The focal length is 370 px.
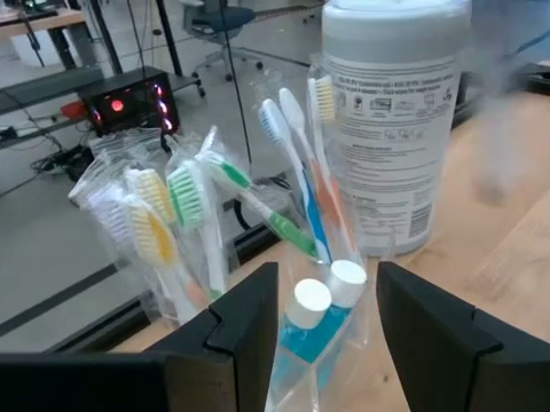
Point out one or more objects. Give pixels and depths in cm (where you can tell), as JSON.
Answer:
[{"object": "clear cup", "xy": [297, 364]}, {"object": "white canister", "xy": [394, 120], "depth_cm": 25.6}]

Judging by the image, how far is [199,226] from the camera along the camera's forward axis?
0.180m

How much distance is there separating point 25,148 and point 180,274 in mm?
3120

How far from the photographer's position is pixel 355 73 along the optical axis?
9.52 inches

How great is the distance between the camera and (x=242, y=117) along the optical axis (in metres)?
2.713

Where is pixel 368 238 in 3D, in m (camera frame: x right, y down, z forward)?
(0.085, 0.030, 0.333)

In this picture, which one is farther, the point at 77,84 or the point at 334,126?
the point at 77,84

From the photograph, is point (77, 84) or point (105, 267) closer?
point (105, 267)

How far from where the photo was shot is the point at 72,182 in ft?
7.419

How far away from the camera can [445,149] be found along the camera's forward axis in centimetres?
30.0

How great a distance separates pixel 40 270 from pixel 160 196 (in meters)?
1.801

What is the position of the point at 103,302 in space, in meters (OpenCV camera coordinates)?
(-0.662, 0.375, 1.456)

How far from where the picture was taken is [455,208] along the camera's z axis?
0.392 metres

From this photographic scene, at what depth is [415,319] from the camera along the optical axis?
0.256ft

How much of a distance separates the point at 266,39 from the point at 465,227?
4.483 m

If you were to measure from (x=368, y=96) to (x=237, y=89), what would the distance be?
3017mm

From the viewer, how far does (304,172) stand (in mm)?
257

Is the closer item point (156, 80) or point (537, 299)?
point (537, 299)
